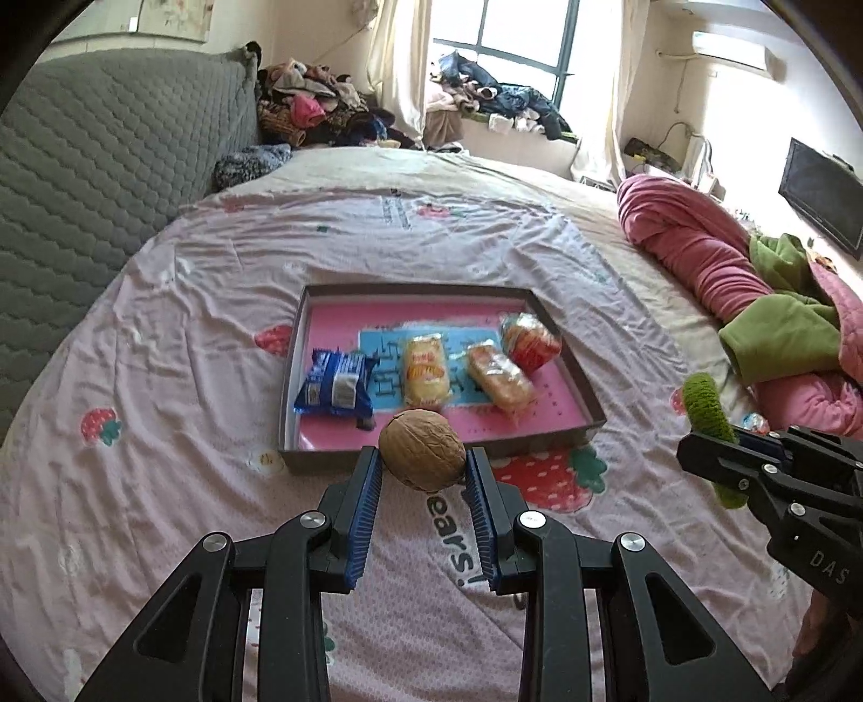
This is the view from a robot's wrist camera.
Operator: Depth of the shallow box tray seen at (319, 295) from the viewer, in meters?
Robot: 0.400 m.
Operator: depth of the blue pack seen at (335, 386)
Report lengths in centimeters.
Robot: 29.3 cm.
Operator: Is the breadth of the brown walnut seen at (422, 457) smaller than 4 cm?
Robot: Yes.
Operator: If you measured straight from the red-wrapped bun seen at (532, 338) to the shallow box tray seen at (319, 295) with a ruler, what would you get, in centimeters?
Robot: 26.2 cm.
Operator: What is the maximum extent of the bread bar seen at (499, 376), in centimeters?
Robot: 8.6 cm.
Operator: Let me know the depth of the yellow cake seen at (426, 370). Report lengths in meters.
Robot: 0.317 m.
